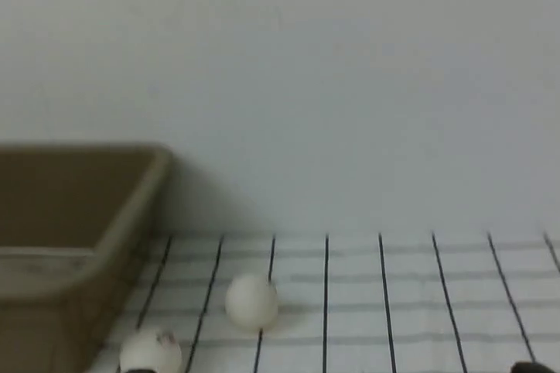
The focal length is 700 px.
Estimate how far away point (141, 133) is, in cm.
60.8
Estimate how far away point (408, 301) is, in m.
0.545
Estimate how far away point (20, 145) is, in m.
0.612
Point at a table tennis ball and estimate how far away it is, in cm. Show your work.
Location: (252, 295)
Edges: (251, 274), (251, 330)
Size in pixels = 330 - 274 = 56 px
True size ≈ 4.1 cm
Depth = focal length * true size / size in pixels = 700 * 4.1 / 56 = 51.2 cm
